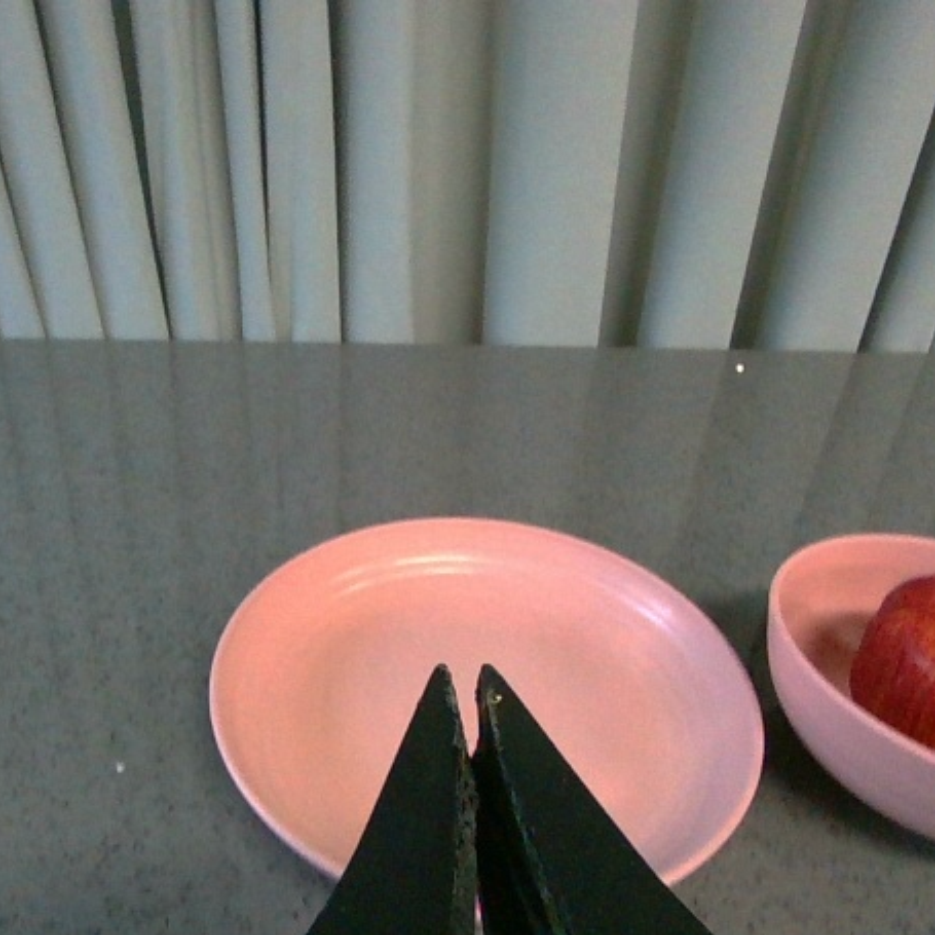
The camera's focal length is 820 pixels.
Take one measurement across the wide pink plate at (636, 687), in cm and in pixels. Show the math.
Actual size ≈ 19.2 cm
Opposite edges: (210, 696), (756, 702)
Apparent size = √((756 − 210)² + (702 − 696)²) = 546 px
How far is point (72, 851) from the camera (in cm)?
26.4
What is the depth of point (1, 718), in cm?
31.5
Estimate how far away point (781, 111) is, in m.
0.57
